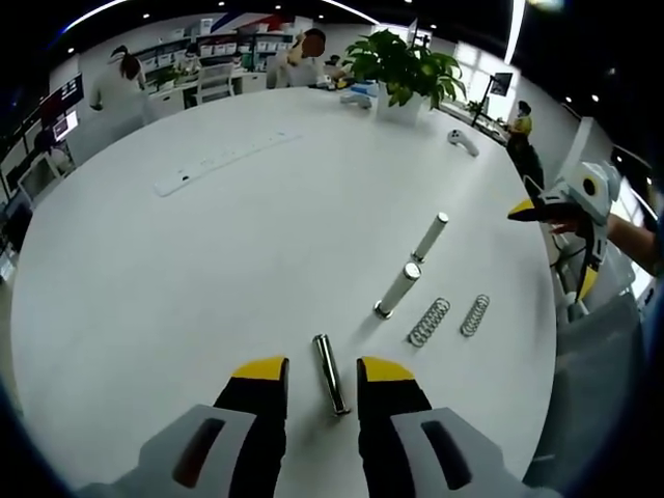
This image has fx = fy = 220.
Query: Camera distance of pixel column 330, row 128?
Result: Approx. 17.7 inches.
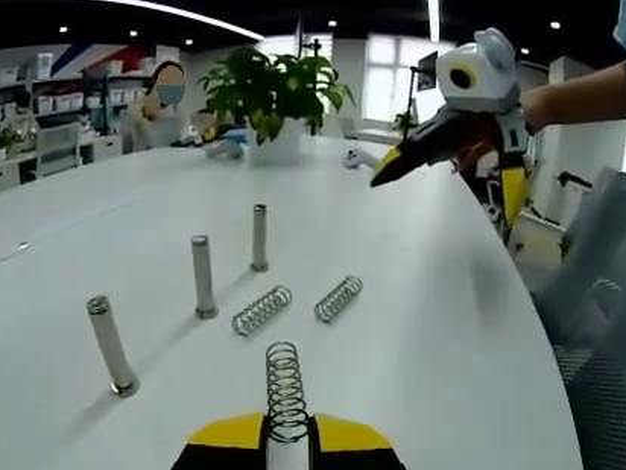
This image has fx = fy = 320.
Query: Camera distance of pixel column 84, row 266?
Result: Approx. 10.4 inches.
